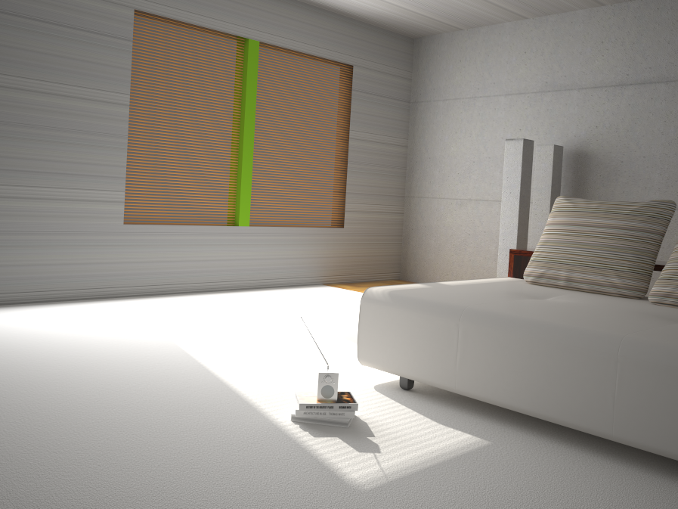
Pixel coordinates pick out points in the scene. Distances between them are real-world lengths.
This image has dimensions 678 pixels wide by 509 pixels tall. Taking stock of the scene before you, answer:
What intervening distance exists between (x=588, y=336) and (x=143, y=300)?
4.22m

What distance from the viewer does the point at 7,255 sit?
5.36 m

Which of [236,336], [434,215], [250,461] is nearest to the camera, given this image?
[250,461]

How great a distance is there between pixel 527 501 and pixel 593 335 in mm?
799

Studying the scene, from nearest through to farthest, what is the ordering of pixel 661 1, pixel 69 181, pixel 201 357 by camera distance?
pixel 201 357 → pixel 69 181 → pixel 661 1

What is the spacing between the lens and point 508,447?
2.88 m

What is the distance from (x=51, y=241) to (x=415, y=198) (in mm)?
4546

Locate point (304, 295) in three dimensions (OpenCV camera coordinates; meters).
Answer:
(-0.35, 0.42, 6.89)

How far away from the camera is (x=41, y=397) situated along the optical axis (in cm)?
316

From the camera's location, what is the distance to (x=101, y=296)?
19.5 feet

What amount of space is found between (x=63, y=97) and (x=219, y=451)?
4001mm

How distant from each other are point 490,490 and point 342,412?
79cm

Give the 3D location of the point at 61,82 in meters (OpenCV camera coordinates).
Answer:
(-2.32, -1.44, 5.49)

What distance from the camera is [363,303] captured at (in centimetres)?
373

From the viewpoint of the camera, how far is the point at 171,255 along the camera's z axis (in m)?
6.39

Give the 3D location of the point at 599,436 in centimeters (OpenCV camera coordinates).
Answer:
(118, 82, 308)

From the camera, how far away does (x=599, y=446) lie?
2.95 metres

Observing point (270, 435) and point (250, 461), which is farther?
point (270, 435)

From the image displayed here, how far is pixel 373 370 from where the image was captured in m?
4.01

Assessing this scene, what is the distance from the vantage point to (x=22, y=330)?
4515 millimetres

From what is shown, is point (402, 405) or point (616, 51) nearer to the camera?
point (402, 405)

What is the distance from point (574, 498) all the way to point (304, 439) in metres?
1.06

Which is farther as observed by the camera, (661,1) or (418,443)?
(661,1)
